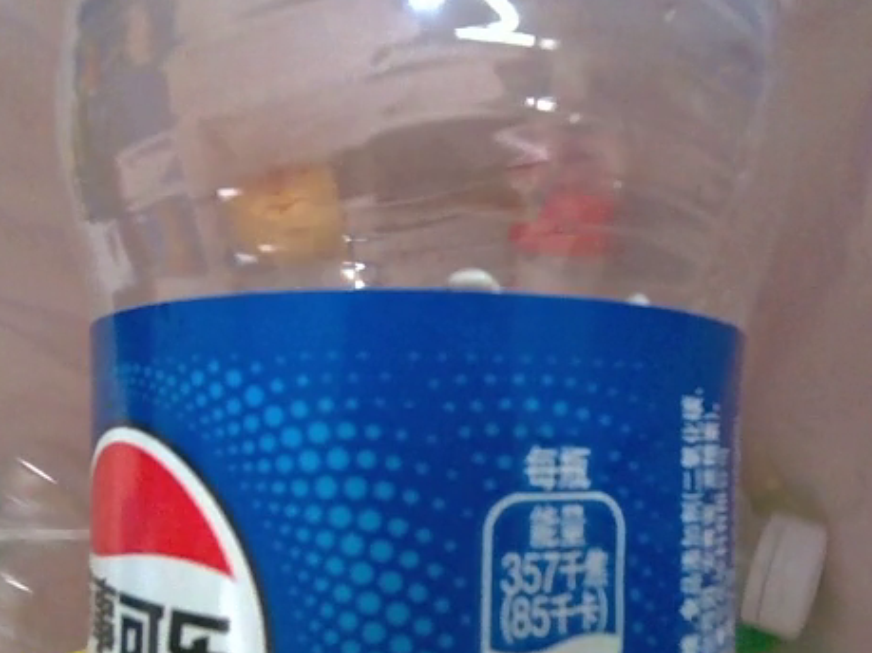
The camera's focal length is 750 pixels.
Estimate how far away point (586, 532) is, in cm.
5.5
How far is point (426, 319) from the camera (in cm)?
5.3
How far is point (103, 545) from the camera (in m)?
0.061
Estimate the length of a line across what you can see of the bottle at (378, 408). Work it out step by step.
Real size ≈ 5.5 cm
Edges: (94, 408), (736, 408)
Size in the image = 736 - 94 = 642 px
